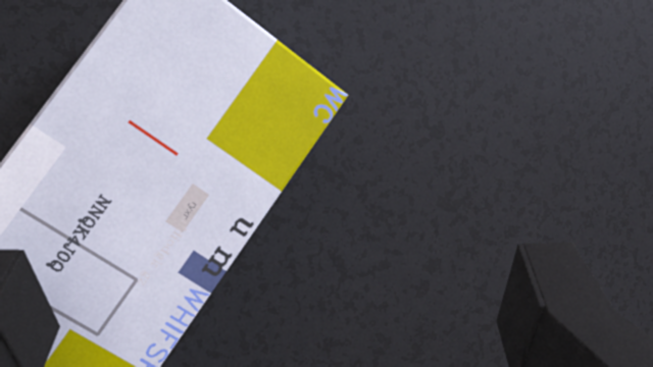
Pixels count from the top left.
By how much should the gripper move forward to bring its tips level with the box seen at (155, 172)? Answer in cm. 2.5 centimetres
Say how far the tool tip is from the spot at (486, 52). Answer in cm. 12.6 centimetres
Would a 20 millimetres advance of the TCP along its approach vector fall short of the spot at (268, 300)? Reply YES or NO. YES
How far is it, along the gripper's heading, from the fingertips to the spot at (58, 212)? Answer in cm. 1.7 centimetres
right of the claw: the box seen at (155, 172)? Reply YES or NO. NO
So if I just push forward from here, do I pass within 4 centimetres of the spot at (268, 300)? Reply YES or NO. NO
